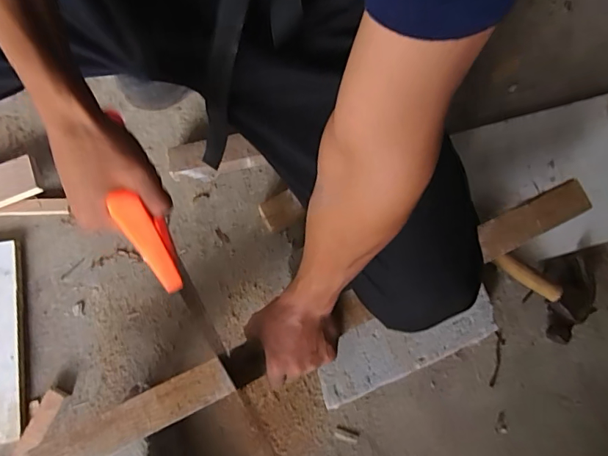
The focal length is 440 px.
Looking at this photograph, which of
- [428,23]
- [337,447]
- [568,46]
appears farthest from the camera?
[568,46]

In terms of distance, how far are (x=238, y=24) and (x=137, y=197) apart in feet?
0.617

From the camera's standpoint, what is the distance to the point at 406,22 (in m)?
0.211

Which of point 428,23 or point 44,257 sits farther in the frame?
point 44,257

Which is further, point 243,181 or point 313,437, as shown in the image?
point 243,181

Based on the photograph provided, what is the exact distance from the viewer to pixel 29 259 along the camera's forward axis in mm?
637

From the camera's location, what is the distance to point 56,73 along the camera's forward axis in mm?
302

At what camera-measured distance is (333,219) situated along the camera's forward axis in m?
0.340

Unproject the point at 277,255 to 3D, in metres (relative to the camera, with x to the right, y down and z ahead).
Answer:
(-0.039, 0.041, 0.654)

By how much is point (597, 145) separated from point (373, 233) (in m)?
0.545

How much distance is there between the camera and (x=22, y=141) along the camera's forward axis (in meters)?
0.675

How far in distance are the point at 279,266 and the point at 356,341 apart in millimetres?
162

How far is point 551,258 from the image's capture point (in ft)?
2.166

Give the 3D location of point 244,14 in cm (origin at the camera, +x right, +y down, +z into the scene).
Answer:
(-5.3, -19.0, 38.8)

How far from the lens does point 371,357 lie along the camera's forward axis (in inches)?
22.04

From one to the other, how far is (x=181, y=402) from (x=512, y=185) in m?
0.542

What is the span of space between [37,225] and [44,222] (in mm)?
10

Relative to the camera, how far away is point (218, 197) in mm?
667

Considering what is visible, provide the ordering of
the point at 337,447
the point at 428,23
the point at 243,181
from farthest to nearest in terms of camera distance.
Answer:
1. the point at 243,181
2. the point at 337,447
3. the point at 428,23

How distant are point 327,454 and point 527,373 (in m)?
0.304

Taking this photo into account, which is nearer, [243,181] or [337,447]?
[337,447]

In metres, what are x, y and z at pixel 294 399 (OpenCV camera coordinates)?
(-0.013, 0.241, 0.615)

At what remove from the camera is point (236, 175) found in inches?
26.51
